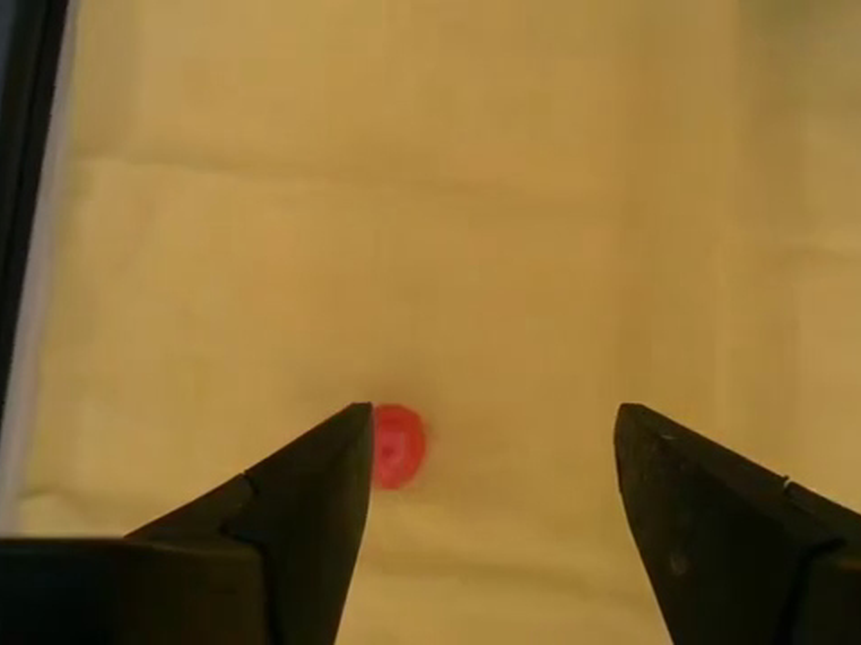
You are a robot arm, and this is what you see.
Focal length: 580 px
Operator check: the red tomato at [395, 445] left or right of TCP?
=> left
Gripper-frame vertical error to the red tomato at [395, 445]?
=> Down: 3.7 cm.
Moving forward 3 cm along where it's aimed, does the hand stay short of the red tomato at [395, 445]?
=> Yep.
